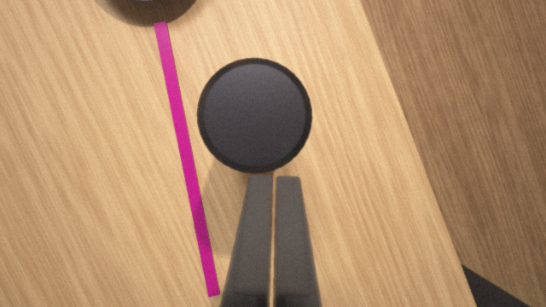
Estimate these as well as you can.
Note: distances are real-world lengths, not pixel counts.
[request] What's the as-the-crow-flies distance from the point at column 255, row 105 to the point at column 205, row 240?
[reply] around 0.176 meters
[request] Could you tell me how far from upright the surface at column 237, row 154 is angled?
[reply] around 90 deg
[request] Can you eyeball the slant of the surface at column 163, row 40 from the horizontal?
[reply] around 0 deg
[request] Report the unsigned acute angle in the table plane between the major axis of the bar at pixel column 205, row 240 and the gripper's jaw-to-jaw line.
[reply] around 78 deg
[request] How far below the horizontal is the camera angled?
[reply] around 85 deg
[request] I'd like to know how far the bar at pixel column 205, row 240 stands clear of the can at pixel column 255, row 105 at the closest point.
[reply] around 0.034 meters
